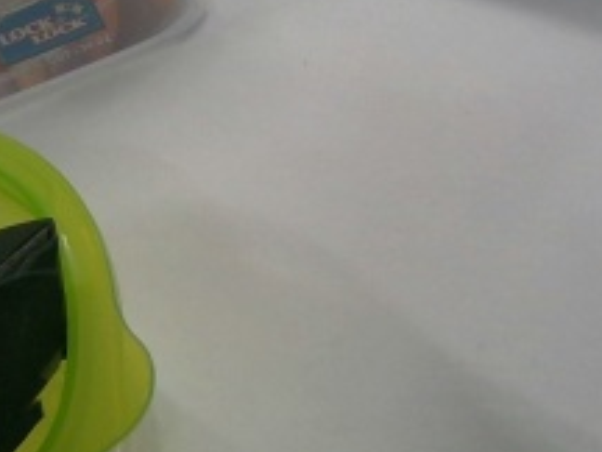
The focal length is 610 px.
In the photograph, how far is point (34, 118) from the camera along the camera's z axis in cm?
20.6

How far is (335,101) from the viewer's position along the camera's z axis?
19.0cm

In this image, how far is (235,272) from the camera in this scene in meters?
0.16

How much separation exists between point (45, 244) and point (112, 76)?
0.14 meters

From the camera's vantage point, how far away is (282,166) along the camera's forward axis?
0.18 m

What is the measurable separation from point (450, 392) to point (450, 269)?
31mm

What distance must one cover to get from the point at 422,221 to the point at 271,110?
0.06 meters

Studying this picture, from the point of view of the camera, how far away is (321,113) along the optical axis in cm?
18.8

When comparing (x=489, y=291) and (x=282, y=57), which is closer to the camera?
(x=489, y=291)

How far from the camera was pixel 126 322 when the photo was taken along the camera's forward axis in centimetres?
16.1

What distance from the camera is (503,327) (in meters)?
0.15

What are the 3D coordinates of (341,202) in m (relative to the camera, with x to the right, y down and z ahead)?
(0.011, -0.007, 0.171)

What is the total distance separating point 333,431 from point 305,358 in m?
0.02

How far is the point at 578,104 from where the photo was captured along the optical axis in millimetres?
176

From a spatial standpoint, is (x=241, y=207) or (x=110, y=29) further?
(x=110, y=29)

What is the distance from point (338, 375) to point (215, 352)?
0.03 metres

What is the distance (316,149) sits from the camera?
0.18 m

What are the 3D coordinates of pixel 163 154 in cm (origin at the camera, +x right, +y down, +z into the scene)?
(-4.3, -2.2, 18.9)

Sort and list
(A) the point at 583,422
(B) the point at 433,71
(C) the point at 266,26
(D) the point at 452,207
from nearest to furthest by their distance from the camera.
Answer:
1. (A) the point at 583,422
2. (D) the point at 452,207
3. (B) the point at 433,71
4. (C) the point at 266,26

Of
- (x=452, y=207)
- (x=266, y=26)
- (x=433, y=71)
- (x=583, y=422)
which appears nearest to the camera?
(x=583, y=422)

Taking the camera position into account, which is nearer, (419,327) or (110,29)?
(419,327)

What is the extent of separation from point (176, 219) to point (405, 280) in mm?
68

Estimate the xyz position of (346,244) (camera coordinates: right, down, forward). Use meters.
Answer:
(0.012, 0.005, 0.163)
